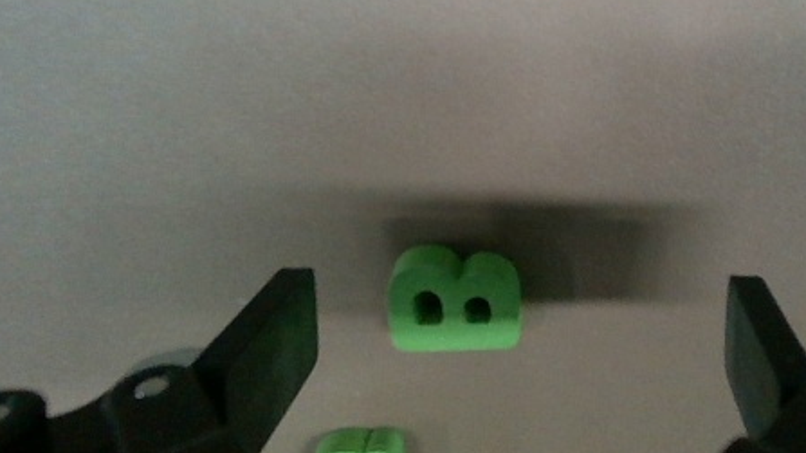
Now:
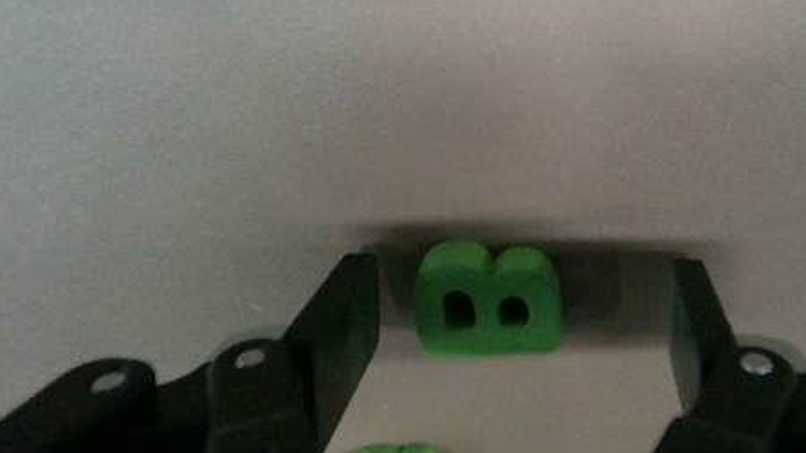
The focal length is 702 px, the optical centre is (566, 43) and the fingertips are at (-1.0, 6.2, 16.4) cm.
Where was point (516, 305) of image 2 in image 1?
[481, 305]
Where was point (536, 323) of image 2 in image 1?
[498, 322]
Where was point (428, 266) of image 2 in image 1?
[400, 268]
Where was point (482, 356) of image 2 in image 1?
[448, 349]
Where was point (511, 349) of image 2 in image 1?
[475, 343]
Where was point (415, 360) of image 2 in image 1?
[385, 350]
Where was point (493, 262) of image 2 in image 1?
[460, 265]
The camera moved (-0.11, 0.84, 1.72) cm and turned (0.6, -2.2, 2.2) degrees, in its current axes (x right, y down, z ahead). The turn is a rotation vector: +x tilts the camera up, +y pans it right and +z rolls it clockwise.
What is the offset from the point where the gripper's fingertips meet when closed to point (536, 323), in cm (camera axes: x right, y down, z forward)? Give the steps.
Same point in image 1: (498, 322)
Lens distortion: small
Without the rotation = (498, 322) rotated by (-0.6, 2.2, -2.2) degrees = (536, 332)
Shift in y = 332 - 323 = 9 px, too small to triangulate
Depth ≈ 14.6 cm
Right of the camera = (x - centre x) · depth / focal length = (536 - 566) · 14.6 / 702 = -0.6 cm
Down from the camera = (y - centre y) · depth / focal length = (323 - 43) · 14.6 / 702 = 5.8 cm
From the fingertips = (right, down, depth) - fingertips = (-0.6, 5.8, 14.6) - (-1.0, 6.2, 16.4) = (0.4, -0.4, -1.8) cm
Would the fingertips close on that exact spot? yes
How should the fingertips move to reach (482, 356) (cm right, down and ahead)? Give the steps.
Same point in image 1: (448, 349)
Lens distortion: small
Without the rotation = (448, 349) rotated by (-0.6, 2.2, -2.2) degrees = (487, 360)
Shift in x = 487 - 482 = 5 px, too small to triangulate
Depth ≈ 14.9 cm
Right of the camera = (x - centre x) · depth / focal length = (482 - 566) · 14.9 / 702 = -1.8 cm
Down from the camera = (y - centre y) · depth / focal length = (356 - 43) · 14.9 / 702 = 6.6 cm
From the fingertips = (right, down, depth) - fingertips = (-1.8, 6.6, 14.9) - (-1.0, 6.2, 16.4) = (-0.8, 0.4, -1.5) cm
Would the fingertips close on that exact spot? yes
